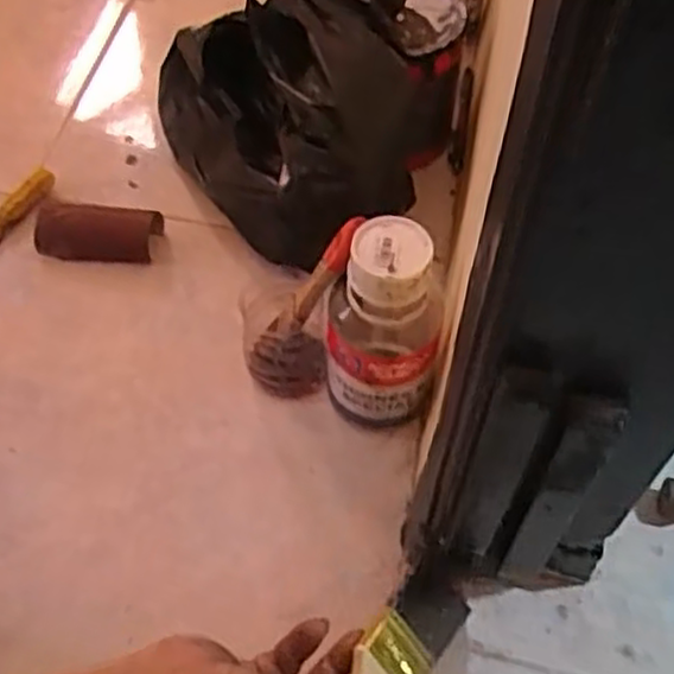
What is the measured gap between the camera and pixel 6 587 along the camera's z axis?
556 mm

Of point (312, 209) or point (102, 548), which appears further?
point (312, 209)

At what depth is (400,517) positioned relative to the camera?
1.942ft

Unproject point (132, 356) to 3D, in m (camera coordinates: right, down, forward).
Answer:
(-0.159, 0.015, 0.650)

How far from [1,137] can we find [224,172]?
10.46 inches

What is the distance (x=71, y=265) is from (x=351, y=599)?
1.169 feet

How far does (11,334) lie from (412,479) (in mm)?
333

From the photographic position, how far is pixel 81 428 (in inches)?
24.33

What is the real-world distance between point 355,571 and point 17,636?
0.727 feet

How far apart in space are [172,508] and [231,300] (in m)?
0.178

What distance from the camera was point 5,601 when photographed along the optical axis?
1.810 ft

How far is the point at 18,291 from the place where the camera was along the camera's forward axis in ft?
2.243

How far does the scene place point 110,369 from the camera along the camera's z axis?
2.108ft

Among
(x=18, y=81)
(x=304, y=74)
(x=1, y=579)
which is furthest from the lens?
(x=18, y=81)

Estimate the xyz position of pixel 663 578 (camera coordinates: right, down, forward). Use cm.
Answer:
(20.3, 15.0, 55.8)

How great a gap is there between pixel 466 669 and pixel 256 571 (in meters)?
0.144

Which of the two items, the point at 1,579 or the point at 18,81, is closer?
the point at 1,579

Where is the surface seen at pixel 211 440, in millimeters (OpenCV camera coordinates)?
(-92, 76, 621)

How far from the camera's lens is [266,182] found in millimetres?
673

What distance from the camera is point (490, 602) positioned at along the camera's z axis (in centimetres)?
54.7

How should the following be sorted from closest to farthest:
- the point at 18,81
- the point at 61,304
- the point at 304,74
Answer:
1. the point at 304,74
2. the point at 61,304
3. the point at 18,81

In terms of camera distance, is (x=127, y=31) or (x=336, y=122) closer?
(x=336, y=122)

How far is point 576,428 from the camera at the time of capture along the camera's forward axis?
358 millimetres
